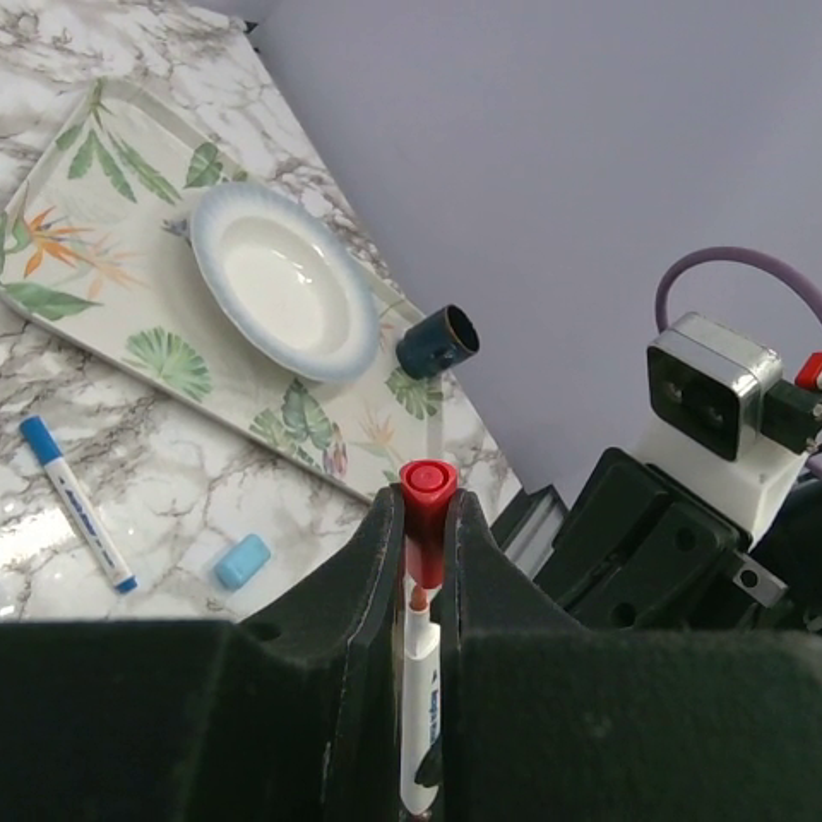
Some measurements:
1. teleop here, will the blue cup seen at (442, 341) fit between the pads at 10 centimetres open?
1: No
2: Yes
2
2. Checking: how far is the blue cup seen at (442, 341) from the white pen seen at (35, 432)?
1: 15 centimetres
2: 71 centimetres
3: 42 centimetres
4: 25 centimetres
3
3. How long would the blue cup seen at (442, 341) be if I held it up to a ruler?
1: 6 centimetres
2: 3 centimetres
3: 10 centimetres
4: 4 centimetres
3
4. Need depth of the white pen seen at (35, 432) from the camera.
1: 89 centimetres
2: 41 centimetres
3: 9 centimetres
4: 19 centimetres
2
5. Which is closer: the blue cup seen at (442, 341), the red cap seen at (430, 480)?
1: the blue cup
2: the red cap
2
